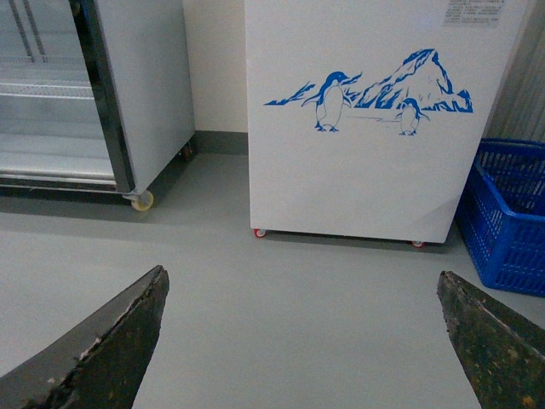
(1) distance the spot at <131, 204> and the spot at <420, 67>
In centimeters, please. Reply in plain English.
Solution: 82.0 centimeters or so.
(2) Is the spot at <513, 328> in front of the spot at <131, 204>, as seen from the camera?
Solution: yes
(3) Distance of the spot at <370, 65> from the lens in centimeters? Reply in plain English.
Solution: It's roughly 65.5 centimeters from the lens.
